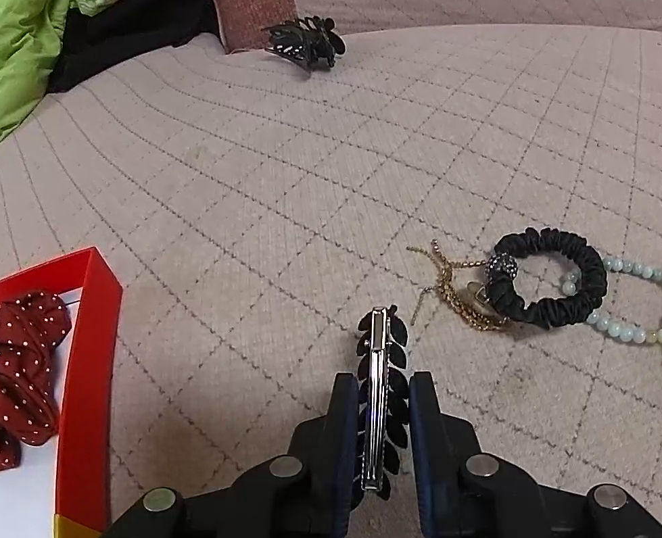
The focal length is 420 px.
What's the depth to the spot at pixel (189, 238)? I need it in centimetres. 21.7 cm
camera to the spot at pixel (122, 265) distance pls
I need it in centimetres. 21.3 cm
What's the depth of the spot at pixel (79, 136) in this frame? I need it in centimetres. 34.6 cm
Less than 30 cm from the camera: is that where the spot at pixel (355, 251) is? Yes
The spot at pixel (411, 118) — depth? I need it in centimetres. 26.2 cm
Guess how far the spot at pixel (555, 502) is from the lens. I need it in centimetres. 6.4 cm
